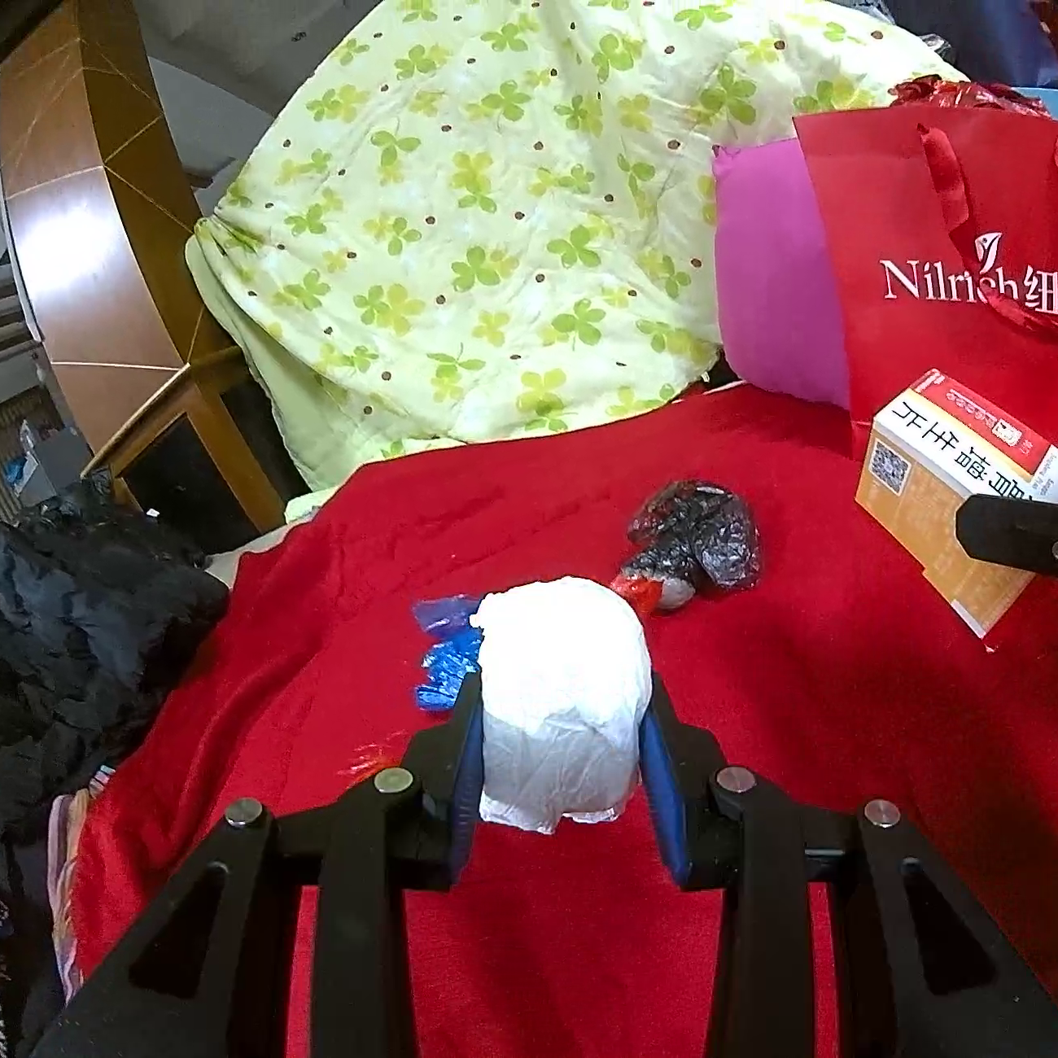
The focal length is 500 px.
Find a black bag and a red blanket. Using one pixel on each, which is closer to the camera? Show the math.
Black bag: pixel (696, 540), depth ≈ 35.6 cm
Red blanket: pixel (802, 732), depth ≈ 24.7 cm
Compare the depths: 24.7 < 35.6
Closer: red blanket
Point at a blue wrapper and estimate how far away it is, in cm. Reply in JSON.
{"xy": [443, 660], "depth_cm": 34.1}
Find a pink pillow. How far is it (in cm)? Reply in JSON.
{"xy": [777, 300], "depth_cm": 49.2}
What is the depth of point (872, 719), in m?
0.231
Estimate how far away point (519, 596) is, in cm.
11.9
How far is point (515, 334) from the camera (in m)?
0.870
